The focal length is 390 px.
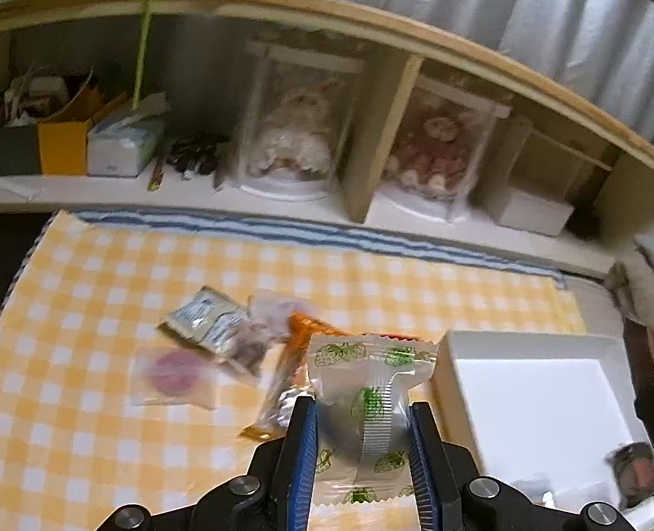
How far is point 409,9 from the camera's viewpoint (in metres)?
0.602

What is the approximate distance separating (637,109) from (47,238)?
1.156m

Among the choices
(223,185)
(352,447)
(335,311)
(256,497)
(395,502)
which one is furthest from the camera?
(223,185)

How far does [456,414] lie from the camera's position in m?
0.354

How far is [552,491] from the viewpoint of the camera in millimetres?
329

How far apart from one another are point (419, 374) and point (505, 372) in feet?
1.223

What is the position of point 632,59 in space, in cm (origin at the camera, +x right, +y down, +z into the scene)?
(67.4, -50.6, 64.6)

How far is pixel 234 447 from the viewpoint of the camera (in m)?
0.301

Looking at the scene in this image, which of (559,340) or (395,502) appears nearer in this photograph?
(395,502)

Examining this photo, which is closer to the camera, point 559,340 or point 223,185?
point 559,340

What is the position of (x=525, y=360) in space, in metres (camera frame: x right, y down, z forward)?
(0.245, 0.114, 0.454)

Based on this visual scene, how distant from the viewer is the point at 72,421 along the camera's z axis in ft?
0.871

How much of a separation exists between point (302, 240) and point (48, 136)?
39.3cm

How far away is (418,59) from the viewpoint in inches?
16.08

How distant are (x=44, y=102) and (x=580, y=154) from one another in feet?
2.923

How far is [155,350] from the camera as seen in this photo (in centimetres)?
33.8

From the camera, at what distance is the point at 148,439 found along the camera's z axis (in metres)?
0.281
